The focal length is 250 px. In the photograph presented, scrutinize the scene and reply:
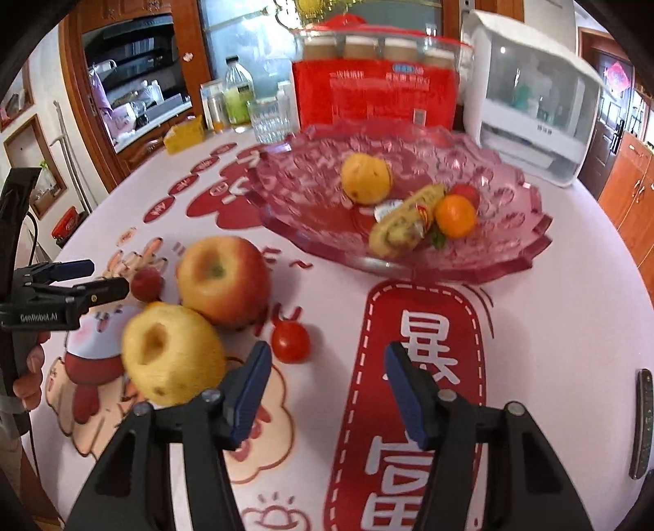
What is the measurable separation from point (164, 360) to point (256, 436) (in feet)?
0.245

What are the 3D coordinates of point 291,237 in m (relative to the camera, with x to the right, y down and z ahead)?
(-0.021, -0.025, 0.142)

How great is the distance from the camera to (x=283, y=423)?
13.8 cm

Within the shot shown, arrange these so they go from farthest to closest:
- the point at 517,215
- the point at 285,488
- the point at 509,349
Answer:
the point at 517,215
the point at 509,349
the point at 285,488

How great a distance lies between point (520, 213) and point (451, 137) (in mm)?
146

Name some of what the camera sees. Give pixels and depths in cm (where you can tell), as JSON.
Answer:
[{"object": "banana", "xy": [405, 227], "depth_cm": 13.5}, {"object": "white appliance", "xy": [531, 119]}, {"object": "yellow pear-like fruit", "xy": [174, 353], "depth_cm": 11.2}, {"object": "pink glass bowl", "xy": [511, 262]}, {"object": "dark remote", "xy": [642, 421]}, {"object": "orange", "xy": [456, 215], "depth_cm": 19.0}]

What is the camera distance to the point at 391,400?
14.3cm

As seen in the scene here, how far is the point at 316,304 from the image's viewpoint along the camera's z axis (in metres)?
0.192

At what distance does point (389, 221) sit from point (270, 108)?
15.46 inches

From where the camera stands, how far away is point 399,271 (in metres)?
0.117

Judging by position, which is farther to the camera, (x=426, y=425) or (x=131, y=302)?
(x=131, y=302)

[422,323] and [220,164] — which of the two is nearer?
[422,323]

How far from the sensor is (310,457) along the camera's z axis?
124mm

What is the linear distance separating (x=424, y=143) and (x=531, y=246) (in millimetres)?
213

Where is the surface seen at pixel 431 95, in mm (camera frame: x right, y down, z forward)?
(173, -310, 305)

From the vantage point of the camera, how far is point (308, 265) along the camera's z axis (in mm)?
217

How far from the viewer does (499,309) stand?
0.175 m

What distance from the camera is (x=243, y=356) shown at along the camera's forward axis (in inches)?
6.62
